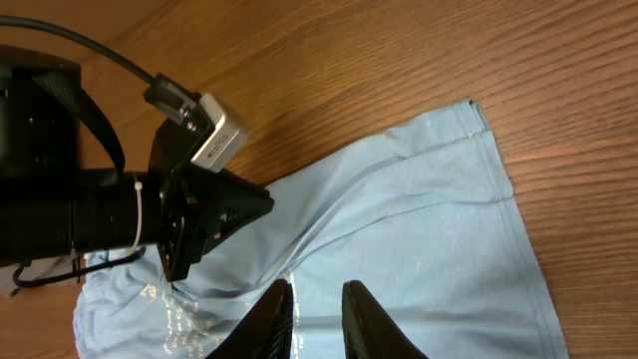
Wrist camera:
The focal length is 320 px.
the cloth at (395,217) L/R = right
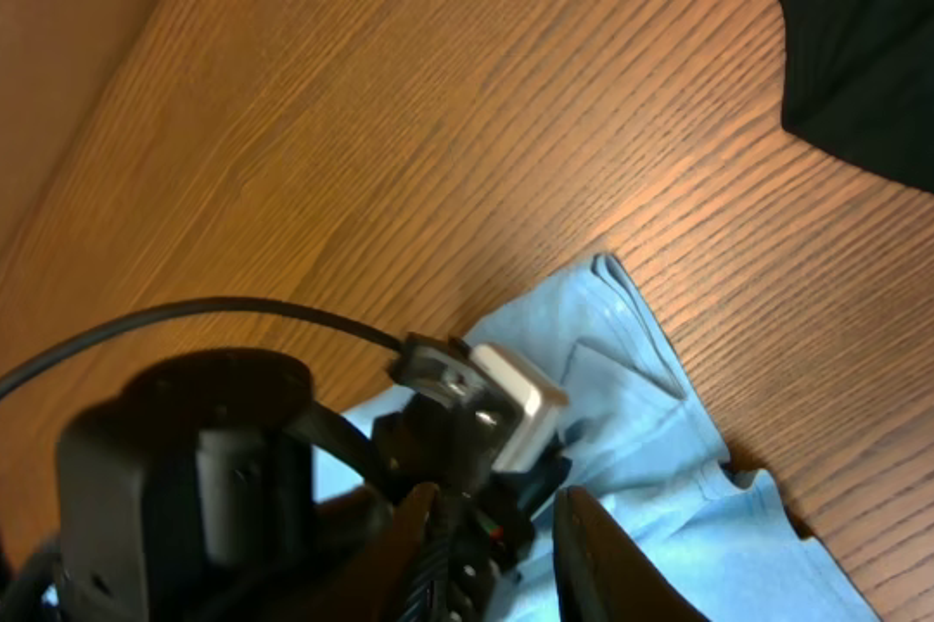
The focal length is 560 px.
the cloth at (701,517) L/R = right
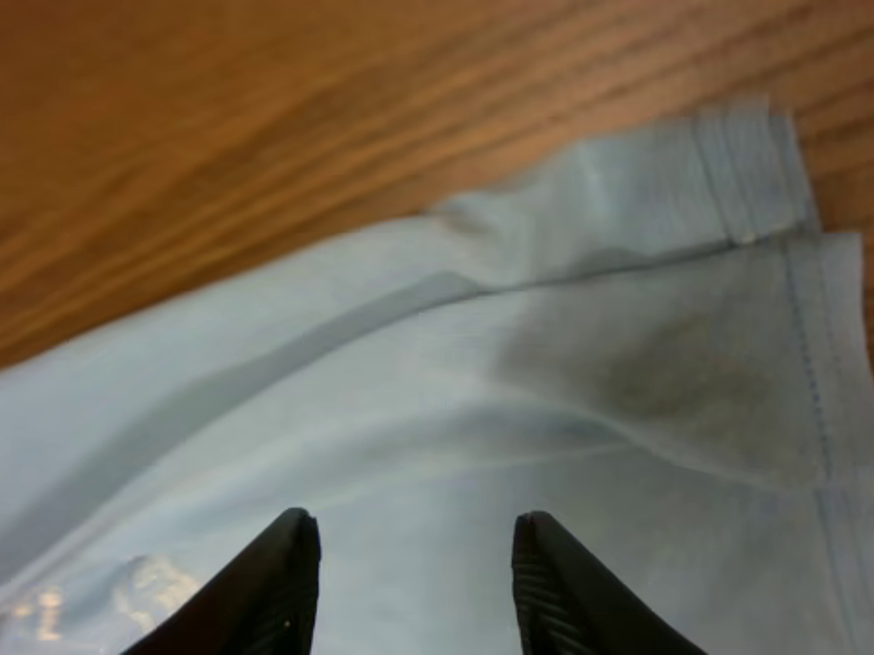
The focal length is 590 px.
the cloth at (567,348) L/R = right
